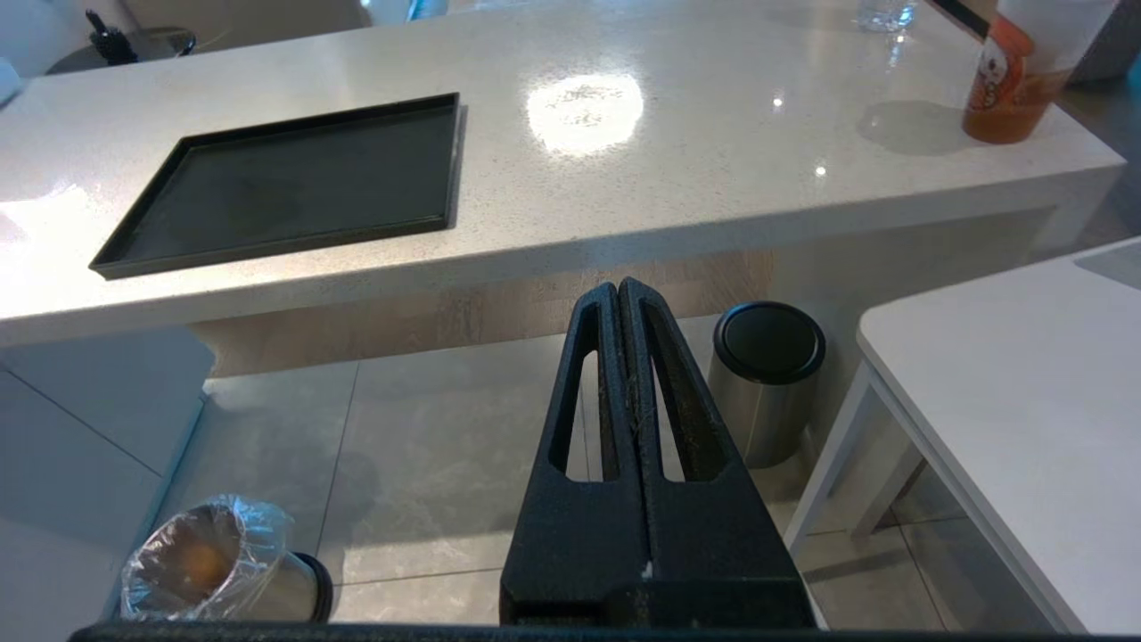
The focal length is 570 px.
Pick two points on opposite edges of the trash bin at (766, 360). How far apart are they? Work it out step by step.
True size ~ 35.4 cm
Endpoints: (754, 467), (774, 302)
Size in pixels = sqrt((774 - 754)**2 + (467 - 302)**2) = 166 px
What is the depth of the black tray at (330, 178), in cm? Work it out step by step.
True size ~ 36.4 cm
Endpoints: (130, 209), (457, 160)
Size in pixels = sqrt((457 - 130)**2 + (209 - 160)**2) = 331 px
Depth = focal length * true size / size in pixels = 570 * 36.4 / 331 = 62.7 cm
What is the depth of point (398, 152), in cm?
64.0
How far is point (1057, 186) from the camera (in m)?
0.503
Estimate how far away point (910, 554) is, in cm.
106.9
